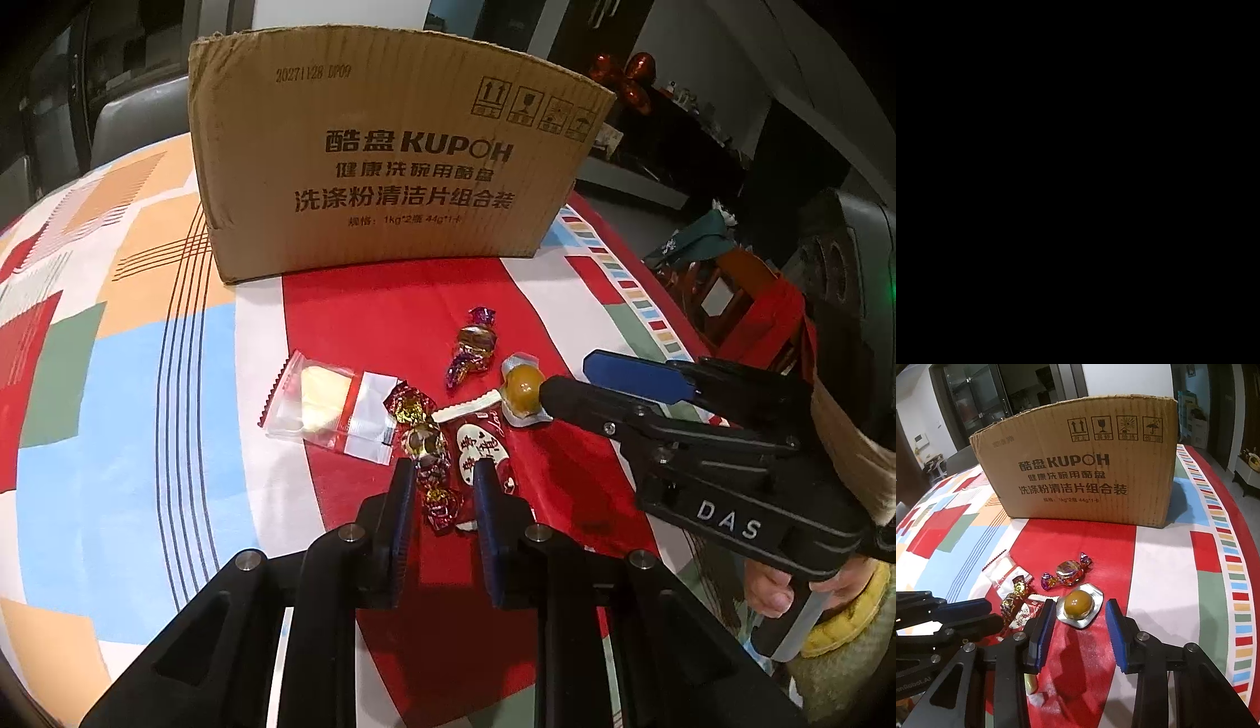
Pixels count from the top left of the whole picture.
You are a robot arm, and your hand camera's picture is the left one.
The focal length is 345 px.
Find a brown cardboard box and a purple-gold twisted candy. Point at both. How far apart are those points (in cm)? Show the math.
Brown cardboard box: at (387, 151), depth ≈ 14.6 cm
Purple-gold twisted candy: at (474, 344), depth ≈ 17.8 cm
Difference across the image ≈ 10.8 cm
Depth difference = 17.8 − 14.6 = 3.2 cm
Straight-line distance = √(difference across the image² + depth difference²) = √(10.8² + 3.2²) = 11.3 cm
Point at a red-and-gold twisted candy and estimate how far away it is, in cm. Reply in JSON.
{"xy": [427, 442], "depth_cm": 14.2}
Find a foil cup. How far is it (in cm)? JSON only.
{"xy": [524, 388], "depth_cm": 17.5}
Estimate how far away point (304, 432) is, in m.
0.14
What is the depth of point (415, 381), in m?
0.18
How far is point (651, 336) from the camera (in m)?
0.25
